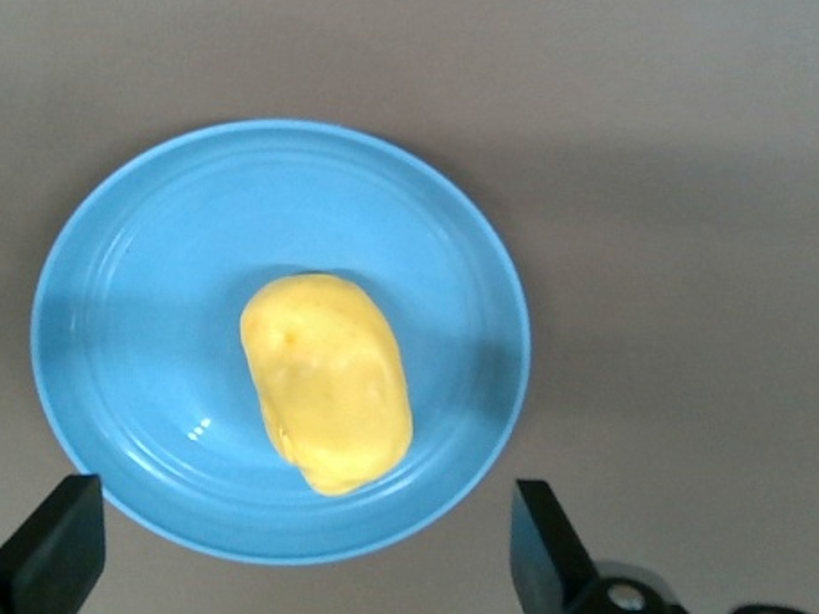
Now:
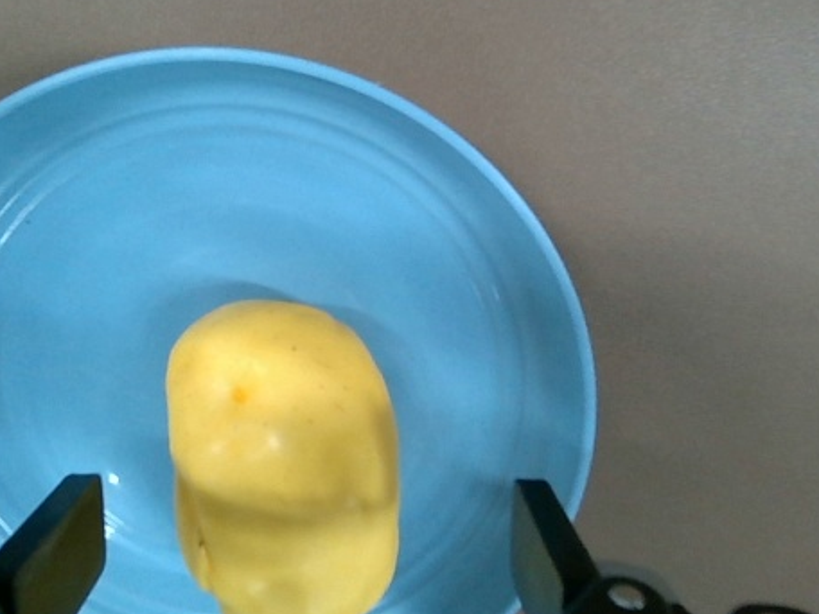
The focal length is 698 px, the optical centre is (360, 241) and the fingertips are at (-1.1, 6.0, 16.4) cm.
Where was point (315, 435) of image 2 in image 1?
[341, 355]
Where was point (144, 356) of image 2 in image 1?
[222, 324]
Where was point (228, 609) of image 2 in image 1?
[308, 470]
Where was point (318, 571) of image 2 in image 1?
[360, 440]
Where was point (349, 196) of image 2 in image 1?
[338, 195]
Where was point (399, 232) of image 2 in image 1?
[377, 213]
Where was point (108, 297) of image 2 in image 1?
[191, 289]
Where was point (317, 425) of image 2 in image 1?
[341, 349]
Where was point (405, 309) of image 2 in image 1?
[390, 262]
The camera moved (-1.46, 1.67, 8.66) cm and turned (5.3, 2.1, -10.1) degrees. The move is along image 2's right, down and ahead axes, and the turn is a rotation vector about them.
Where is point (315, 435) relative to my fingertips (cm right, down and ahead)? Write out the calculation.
Match in image 1: (341, 355)
Lens distortion: small
Without the rotation = (341, 355) rotated by (-5.3, -2.1, 10.1) degrees = (289, 415)
Shift in x = 289 - 315 = -26 px
Pixels from centre = 289 - 360 = -71 px
Depth = (focal length * move right - pixels from centre * move ahead) / shift = (698 * (-1.46) - (-71) * 8.66) / (-26) = (-1019.08 - (-614.86)) / (-26) = -404.22 / (-26) = 15.5 cm
Right of the camera = (x - centre x) * depth / focal length = (315 - 360) * 15.5 / 698 = -1.0 cm
Down from the camera = (y - centre y) * depth / focal length = (435 - 241) * 15.5 / 698 = 4.3 cm
Offset = (right, down, depth) - fingertips = (-1.0, 4.3, 15.5) - (-1.1, 6.0, 16.4) = (0.1, -1.7, -0.9) cm
Between the fingers? maybe
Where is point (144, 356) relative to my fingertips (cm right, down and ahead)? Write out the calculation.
Match in image 1: (222, 324)
Lens distortion: small
Without the rotation = (222, 324) rotated by (-5.3, -2.1, 10.1) degrees = (175, 362)
Shift in x = 175 - 144 = 31 px
Pixels from centre = 175 - 360 = -185 px
Depth = (focal length * move right - pixels from centre * move ahead) / shift = (698 * (-1.46) - (-185) * 8.66) / 31 = (-1019.08 - (-1602.1)) / 31 = 583.02 / 31 = 18.8 cm
Right of the camera = (x - centre x) * depth / focal length = (144 - 360) * 18.8 / 698 = -5.8 cm
Down from the camera = (y - centre y) * depth / focal length = (356 - 241) * 18.8 / 698 = 3.1 cm
Offset = (right, down, depth) - fingertips = (-5.8, 3.1, 18.8) - (-1.1, 6.0, 16.4) = (-4.7, -2.9, 2.4) cm
Between the fingers? no
